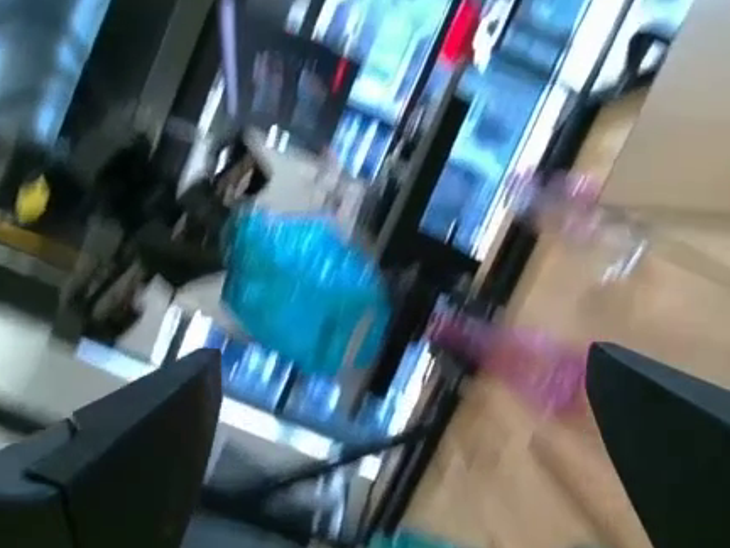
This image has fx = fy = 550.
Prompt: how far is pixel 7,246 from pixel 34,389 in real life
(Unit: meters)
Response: About 0.94 m.

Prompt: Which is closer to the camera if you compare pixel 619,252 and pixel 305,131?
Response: Pixel 619,252.

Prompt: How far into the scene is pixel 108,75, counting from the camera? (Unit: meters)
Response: About 3.46 m.

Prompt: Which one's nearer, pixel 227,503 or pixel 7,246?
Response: Pixel 227,503.

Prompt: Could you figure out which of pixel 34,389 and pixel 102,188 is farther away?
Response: Pixel 34,389.

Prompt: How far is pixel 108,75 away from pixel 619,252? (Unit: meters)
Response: About 3.69 m.

